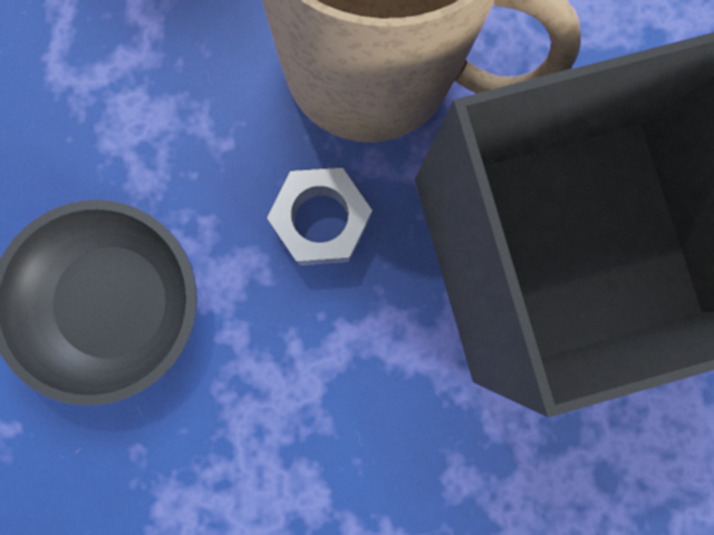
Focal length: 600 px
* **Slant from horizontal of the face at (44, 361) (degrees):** 51
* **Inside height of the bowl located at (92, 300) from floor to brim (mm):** 18
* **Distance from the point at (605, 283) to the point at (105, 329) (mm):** 224
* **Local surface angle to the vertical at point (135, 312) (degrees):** 90
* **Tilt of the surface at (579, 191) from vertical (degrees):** 90
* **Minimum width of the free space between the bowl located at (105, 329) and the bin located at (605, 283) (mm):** 104
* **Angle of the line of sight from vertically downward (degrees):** 5
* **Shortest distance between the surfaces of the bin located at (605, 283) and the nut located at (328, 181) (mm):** 25
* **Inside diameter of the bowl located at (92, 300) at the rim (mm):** 77
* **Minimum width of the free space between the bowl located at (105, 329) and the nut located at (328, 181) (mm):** 37
